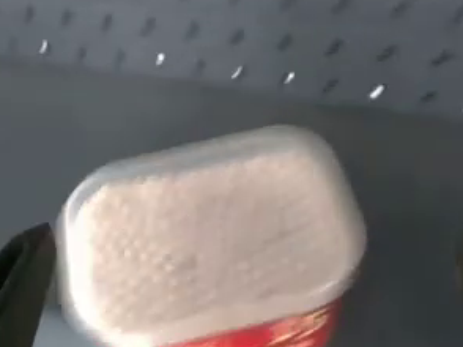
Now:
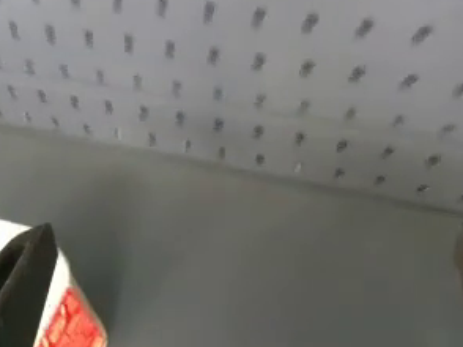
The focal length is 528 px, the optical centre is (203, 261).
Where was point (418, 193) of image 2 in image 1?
[422, 104]
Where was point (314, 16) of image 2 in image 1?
out of view
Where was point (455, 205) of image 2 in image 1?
out of view
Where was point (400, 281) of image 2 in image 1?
[406, 205]
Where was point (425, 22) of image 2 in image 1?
out of view
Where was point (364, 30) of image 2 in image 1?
out of view
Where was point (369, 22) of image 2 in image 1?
out of view
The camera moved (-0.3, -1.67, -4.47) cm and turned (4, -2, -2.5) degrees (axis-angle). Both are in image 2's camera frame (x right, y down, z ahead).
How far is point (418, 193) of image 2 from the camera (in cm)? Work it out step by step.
In image 1: (422, 104)
Lens distortion: small
Corrected for the turn = (422, 104) rotated by (-4, 2, 2.5) degrees = (446, 151)
Disparity in y = 151 - 193 = -42 px
Pixels from centre = 151 - 261 = -110 px
Depth = (focal length · move down - pixels from centre · move ahead) / disparity = (528 · (-1.67) - (-110) · (-4.47)) / (-42) = (-881.76 - 491.7) / (-42) = -1373.46 / (-42) = 32.7 cm
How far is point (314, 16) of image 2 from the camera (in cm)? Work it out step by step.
In image 1: out of view, so can't triangulate
Depth ≈ 25.6 cm
